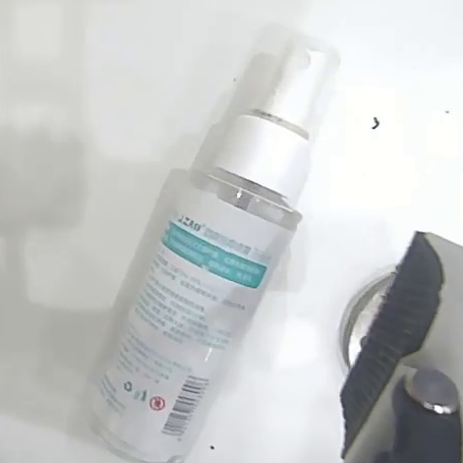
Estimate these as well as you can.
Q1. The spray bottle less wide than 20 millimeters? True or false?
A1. false

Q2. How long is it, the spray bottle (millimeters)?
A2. 150 millimeters

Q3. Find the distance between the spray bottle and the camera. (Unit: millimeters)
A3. 151 millimeters

